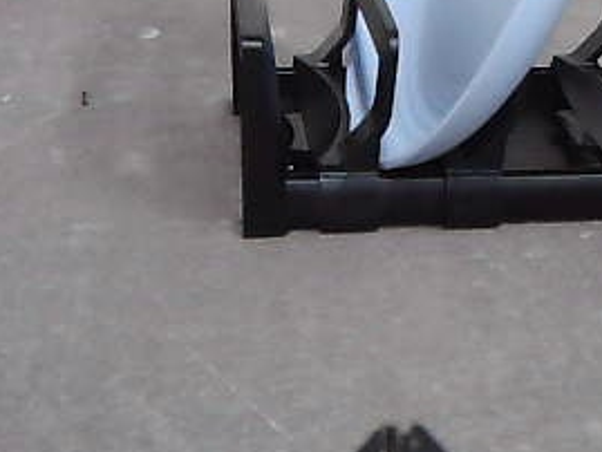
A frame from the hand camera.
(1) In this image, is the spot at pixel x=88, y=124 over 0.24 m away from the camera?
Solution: Yes
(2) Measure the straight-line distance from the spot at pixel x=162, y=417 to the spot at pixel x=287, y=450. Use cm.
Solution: 3.9 cm
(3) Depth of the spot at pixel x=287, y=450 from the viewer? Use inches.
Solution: 11.4 in
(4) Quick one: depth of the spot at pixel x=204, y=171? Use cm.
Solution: 42.5 cm
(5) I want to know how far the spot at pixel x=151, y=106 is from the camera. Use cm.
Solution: 47.0 cm
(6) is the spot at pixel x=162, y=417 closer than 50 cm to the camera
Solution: Yes
